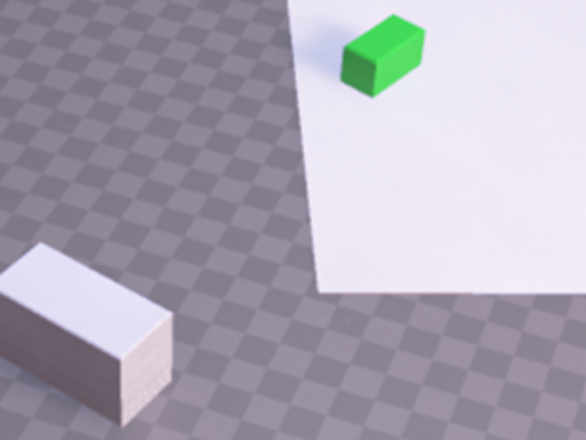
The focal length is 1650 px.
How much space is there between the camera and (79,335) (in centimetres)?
68.3

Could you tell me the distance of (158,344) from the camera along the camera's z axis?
0.698 metres

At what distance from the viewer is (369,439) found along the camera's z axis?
2.318ft

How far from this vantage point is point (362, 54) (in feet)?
2.873

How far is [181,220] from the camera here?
2.644 ft

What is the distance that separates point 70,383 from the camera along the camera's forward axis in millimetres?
706

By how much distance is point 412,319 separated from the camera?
763 mm

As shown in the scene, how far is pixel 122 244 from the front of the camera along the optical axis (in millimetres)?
790

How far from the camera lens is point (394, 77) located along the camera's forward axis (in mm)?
894
